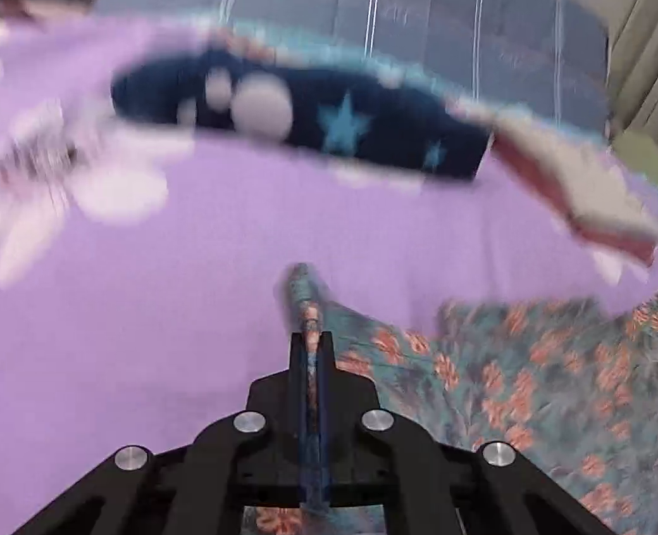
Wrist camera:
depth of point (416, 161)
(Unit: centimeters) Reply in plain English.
Along the camera's viewing axis, point (416, 161) is 36.7 cm out.

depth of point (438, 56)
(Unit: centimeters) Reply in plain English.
Along the camera's viewing axis, point (438, 56) is 80.1 cm out.

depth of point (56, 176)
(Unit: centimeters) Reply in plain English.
Along the camera's viewing axis, point (56, 176) is 24.2 cm out.

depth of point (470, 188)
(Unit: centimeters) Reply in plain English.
Along the camera's viewing axis, point (470, 188) is 37.3 cm out.

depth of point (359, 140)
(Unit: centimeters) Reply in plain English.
Along the camera's viewing axis, point (359, 140) is 35.8 cm out.

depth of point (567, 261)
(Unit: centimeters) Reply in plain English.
Along the camera's viewing axis, point (567, 261) is 32.6 cm out.

